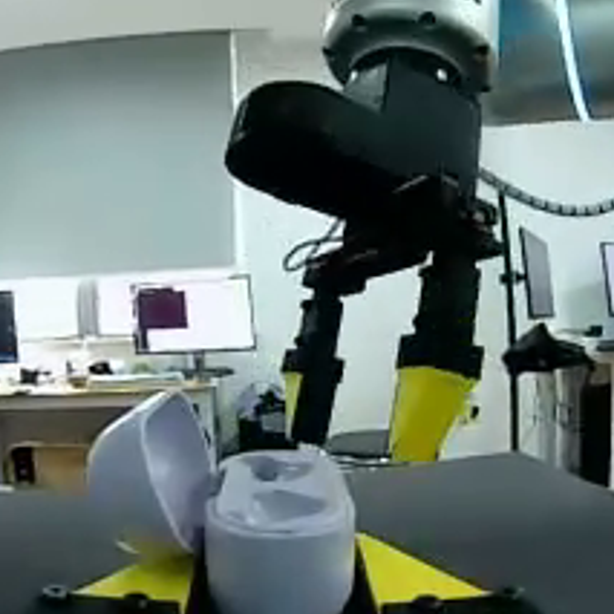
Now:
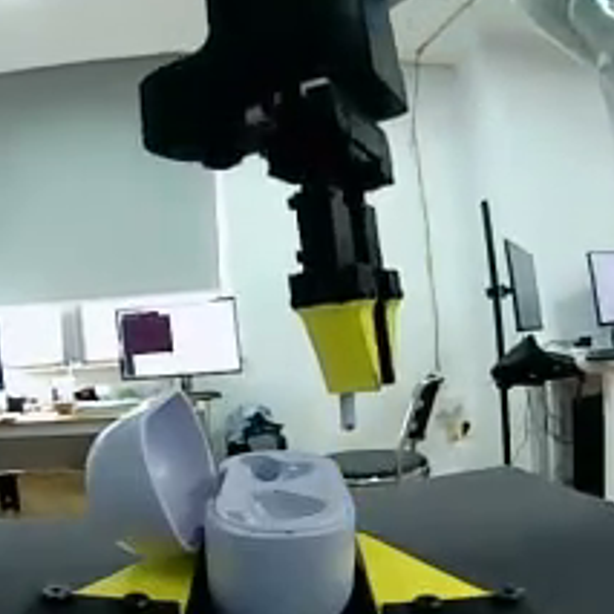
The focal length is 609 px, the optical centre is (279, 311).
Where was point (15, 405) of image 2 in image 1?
[29, 377]
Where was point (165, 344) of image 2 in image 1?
[180, 320]
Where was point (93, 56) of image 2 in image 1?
[113, 32]
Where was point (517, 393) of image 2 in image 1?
[526, 380]
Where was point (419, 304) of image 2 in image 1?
hidden
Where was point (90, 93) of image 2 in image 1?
[110, 69]
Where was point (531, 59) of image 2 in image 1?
hidden
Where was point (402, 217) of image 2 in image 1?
hidden
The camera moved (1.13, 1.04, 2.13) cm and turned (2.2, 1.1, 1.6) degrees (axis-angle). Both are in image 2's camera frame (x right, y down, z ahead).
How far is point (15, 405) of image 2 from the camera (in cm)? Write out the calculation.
In image 1: (29, 377)
Lens distortion: too large to triangulate
Estimated depth ≈ 229.6 cm
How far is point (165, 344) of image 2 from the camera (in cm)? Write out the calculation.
In image 1: (180, 320)
Lens distortion: small
Without the rotation = (180, 320) rotated by (-2.2, -1.1, -1.6) degrees = (168, 346)
Shift in x = 168 − 165 = 3 px, too small to triangulate
Estimated depth ≈ 265.7 cm
